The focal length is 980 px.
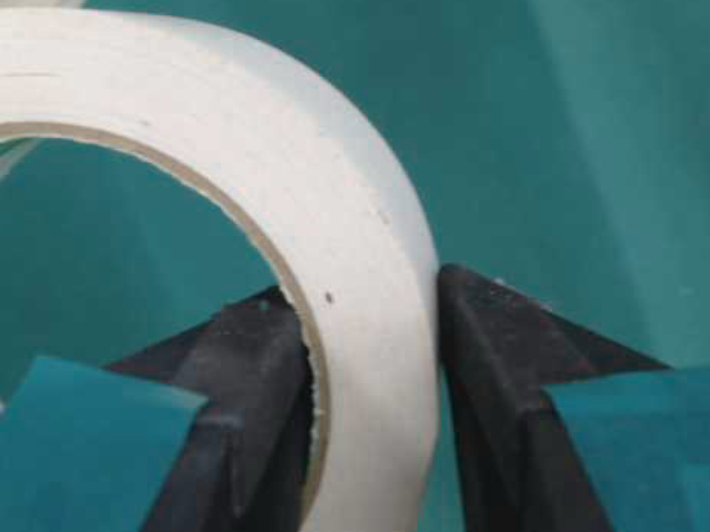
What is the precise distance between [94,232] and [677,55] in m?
0.171

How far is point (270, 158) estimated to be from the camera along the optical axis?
0.399ft

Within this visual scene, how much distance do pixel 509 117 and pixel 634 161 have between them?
0.036 meters

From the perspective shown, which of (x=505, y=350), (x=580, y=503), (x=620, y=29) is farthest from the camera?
(x=620, y=29)

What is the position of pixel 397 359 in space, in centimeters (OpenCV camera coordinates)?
(0.6, 1.2, 12.8)

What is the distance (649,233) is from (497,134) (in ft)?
0.164

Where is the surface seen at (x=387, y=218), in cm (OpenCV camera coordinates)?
(0.4, -0.6, 12.3)

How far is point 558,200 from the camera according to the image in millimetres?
270

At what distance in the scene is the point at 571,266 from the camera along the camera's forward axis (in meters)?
0.271

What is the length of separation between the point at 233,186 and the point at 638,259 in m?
0.174

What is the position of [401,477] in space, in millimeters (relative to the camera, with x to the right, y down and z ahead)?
(6, 29, 132)

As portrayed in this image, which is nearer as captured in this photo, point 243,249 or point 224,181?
point 224,181

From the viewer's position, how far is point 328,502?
0.133m

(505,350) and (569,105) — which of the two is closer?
(505,350)

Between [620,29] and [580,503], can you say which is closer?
[580,503]

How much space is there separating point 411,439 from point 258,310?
0.091ft

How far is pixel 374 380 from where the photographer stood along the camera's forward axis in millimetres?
129

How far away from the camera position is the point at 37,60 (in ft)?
0.393

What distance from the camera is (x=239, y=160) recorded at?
0.122 meters

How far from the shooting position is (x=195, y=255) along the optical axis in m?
0.282

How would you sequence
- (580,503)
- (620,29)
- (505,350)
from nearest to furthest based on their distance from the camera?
(580,503) < (505,350) < (620,29)

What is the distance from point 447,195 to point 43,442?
0.203 m

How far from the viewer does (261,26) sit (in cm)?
27.3
